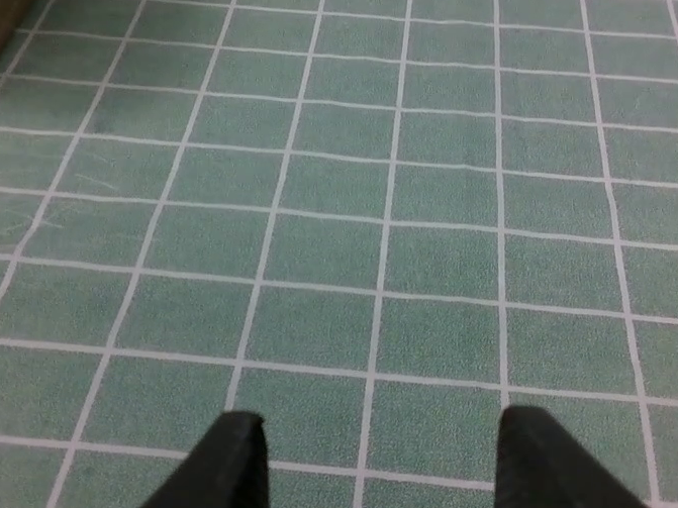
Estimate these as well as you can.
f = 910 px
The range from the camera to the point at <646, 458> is 30.8 centimetres.
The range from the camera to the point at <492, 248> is 37.4 centimetres.
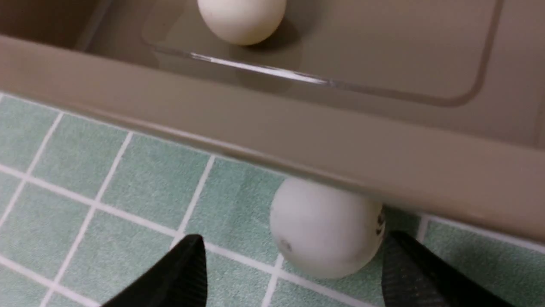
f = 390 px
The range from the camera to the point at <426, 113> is 16.1 centimetres.
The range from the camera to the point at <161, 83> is 8.9 centimetres.
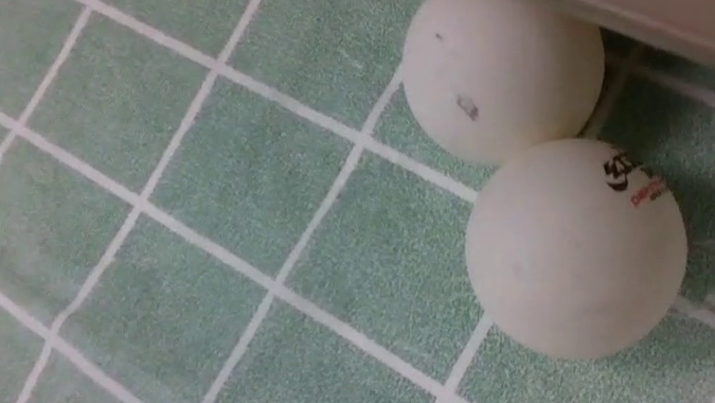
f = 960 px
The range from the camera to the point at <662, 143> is 19.5 centimetres.
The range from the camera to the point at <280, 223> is 22.6 centimetres.
